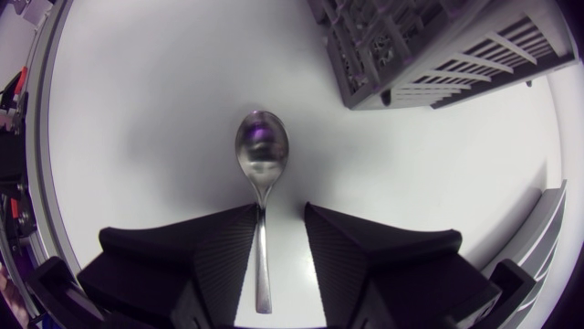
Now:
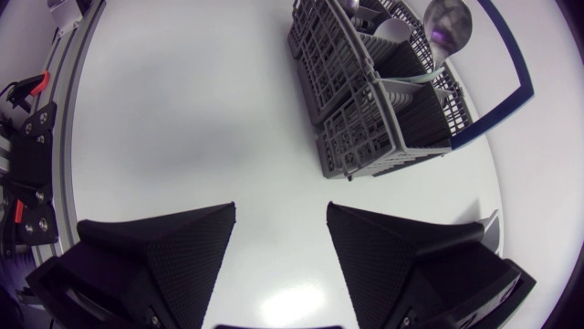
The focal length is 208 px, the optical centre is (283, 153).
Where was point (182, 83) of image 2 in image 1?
[137, 18]
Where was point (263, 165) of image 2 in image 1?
[234, 95]
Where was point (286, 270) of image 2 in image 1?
[280, 265]
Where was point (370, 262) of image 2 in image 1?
on the gripper
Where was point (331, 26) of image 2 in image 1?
out of view
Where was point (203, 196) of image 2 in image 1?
[153, 155]
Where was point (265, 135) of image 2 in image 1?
[239, 48]
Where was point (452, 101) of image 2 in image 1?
out of view
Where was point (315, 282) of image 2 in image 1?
hidden
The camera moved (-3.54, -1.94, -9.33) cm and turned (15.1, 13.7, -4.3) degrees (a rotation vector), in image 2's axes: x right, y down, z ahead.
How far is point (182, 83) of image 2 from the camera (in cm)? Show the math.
In image 1: (137, 18)
Lens distortion: too large to triangulate
Depth by eye ≈ 21.0 cm
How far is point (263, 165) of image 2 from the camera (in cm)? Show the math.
In image 1: (234, 95)
Lens distortion: small
With the camera's turn undone = (234, 95) rotated by (-15.1, -13.7, 4.3) degrees = (183, 143)
Shift in x = 183 − 263 = -80 px
Pixels from centre = 183 − 283 = -100 px
Depth = (focal length × move right − pixels from centre × move ahead) ÷ shift = (208 × (-3.54) − (-100) × (-9.33)) ÷ (-80) = (-736.32 − 933) ÷ (-80) = -1669.32 ÷ (-80) = 20.9 cm
